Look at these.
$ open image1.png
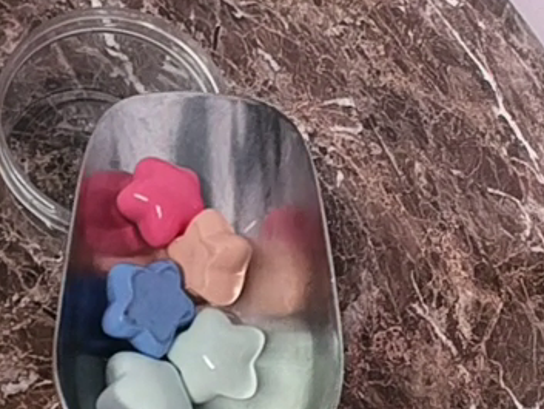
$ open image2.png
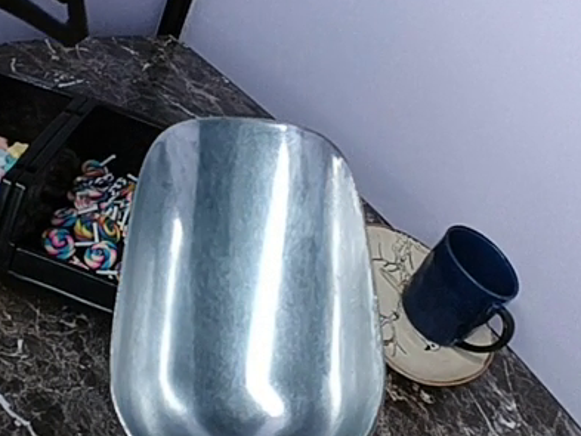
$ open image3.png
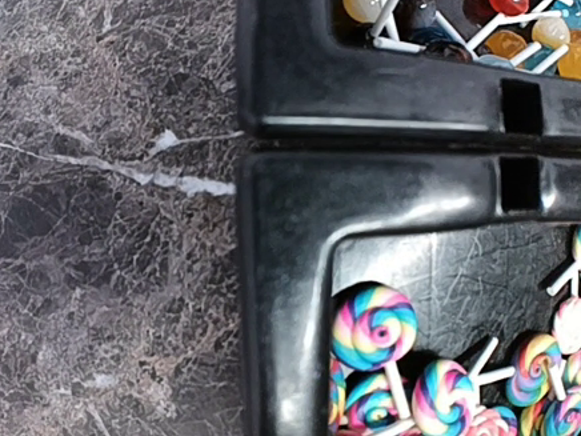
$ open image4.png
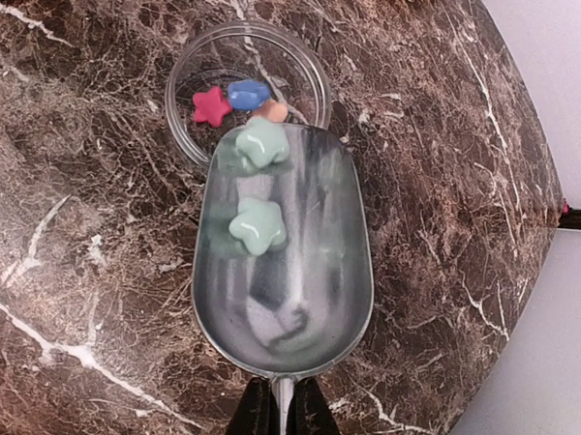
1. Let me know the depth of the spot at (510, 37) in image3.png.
~130 millimeters.
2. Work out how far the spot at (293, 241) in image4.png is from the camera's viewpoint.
~117 millimeters.
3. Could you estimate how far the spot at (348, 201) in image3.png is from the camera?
~48 millimeters.
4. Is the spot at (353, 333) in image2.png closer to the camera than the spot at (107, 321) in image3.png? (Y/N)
Y.
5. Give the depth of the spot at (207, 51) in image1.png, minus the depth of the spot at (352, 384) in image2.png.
161 millimeters.
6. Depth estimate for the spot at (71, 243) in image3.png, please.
~164 millimeters.
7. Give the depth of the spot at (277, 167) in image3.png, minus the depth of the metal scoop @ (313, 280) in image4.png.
-64 millimeters.
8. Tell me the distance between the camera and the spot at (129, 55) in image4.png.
~176 millimeters.
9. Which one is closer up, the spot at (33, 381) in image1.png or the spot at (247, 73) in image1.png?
The spot at (33, 381) in image1.png.
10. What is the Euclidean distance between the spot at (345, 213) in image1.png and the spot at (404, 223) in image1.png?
~44 millimeters.
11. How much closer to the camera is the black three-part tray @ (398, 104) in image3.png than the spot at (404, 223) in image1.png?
256 millimeters.
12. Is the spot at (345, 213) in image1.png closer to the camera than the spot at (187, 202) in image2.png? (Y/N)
N.
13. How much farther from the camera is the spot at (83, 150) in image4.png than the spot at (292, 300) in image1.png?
51 millimeters.
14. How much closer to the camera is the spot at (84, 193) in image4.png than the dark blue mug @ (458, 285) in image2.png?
257 millimeters.
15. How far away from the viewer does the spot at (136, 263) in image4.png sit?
~185 millimeters.
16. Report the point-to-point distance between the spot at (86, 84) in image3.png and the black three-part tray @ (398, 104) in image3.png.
~150 millimeters.
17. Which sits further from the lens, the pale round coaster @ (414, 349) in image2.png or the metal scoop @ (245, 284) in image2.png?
The pale round coaster.
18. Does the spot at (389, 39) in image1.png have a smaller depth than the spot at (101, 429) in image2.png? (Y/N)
N.
